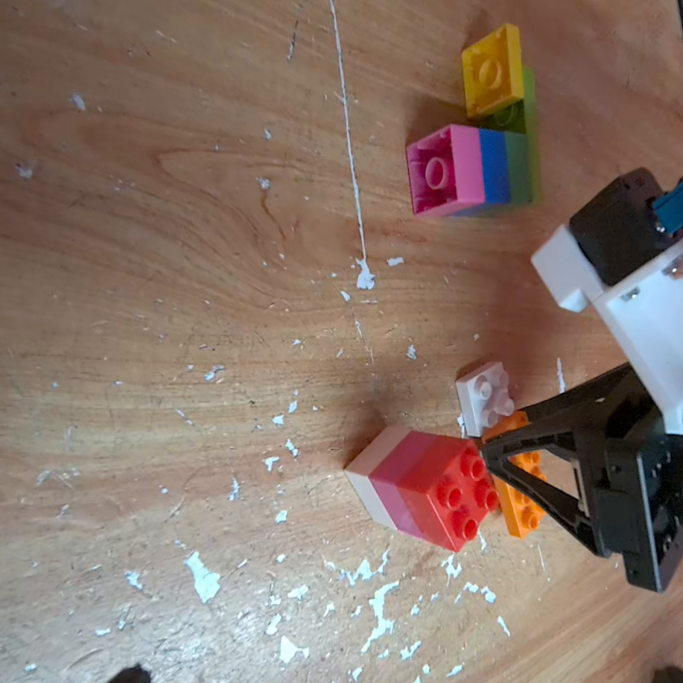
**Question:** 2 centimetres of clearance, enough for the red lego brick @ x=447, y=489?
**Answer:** no

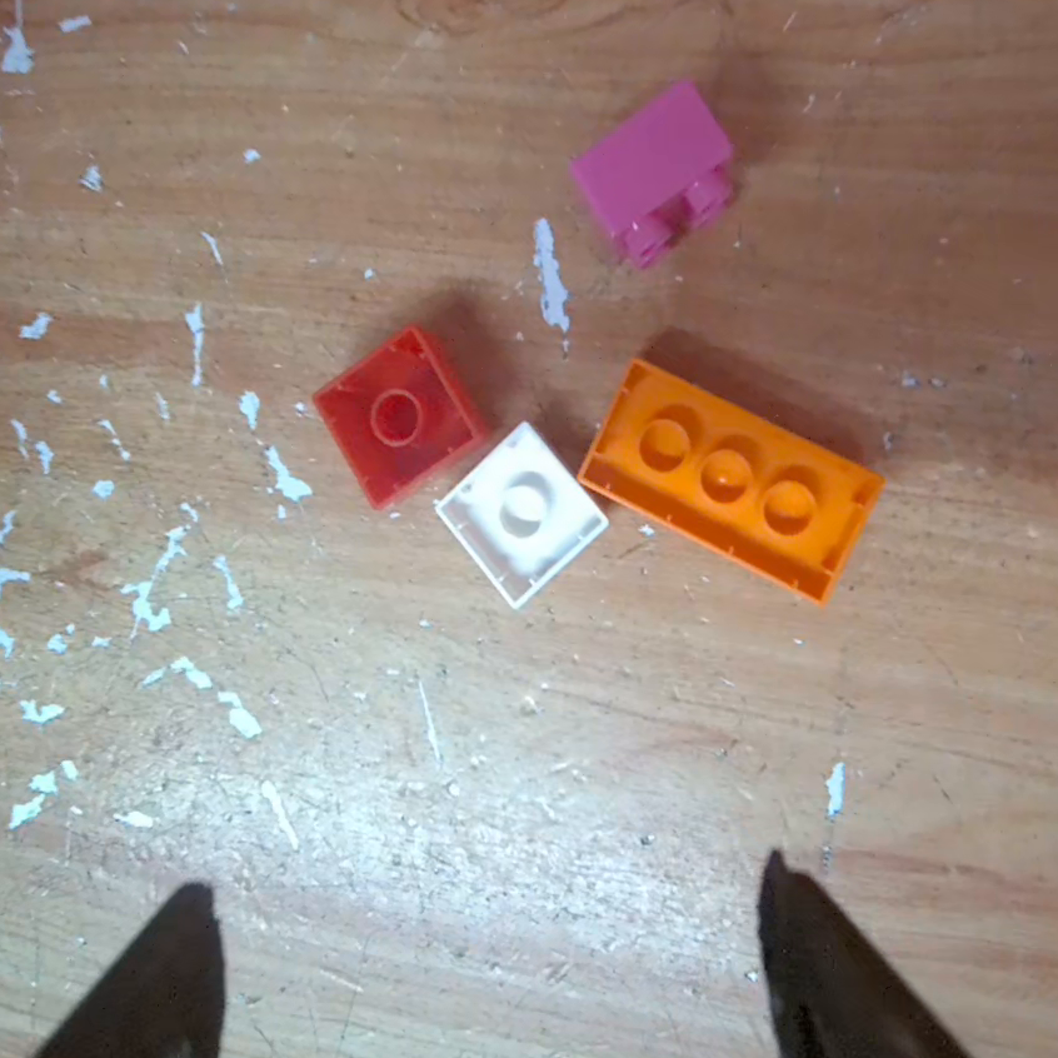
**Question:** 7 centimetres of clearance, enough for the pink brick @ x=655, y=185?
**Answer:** yes

